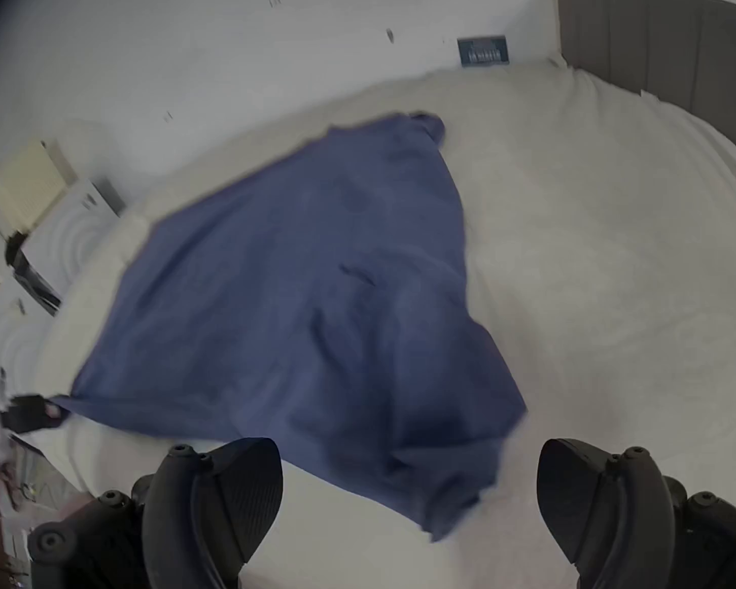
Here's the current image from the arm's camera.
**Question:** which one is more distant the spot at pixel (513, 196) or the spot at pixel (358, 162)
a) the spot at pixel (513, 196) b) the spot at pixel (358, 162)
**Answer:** b)

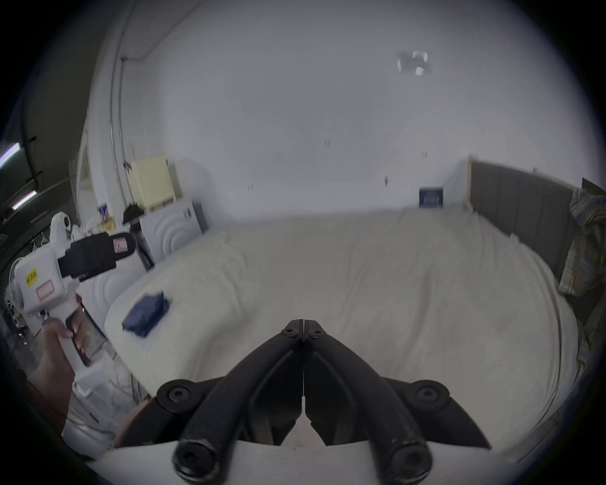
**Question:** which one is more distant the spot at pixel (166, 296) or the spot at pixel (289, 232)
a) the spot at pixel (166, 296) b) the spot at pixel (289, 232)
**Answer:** b)

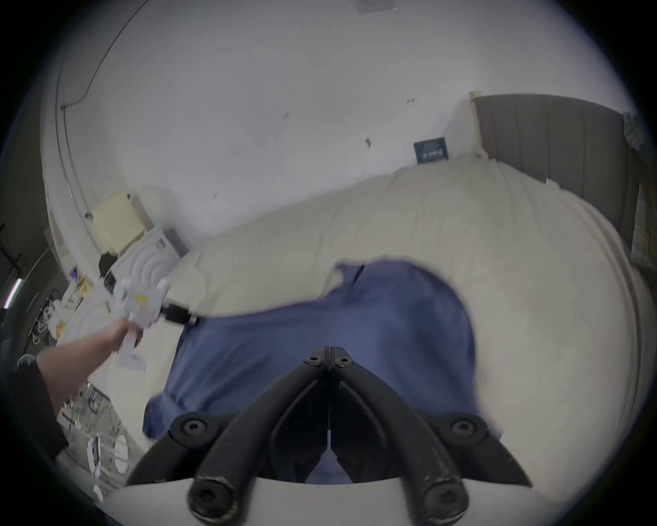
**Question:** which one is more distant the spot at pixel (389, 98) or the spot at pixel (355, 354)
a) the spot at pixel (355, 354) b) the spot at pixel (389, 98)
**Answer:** b)

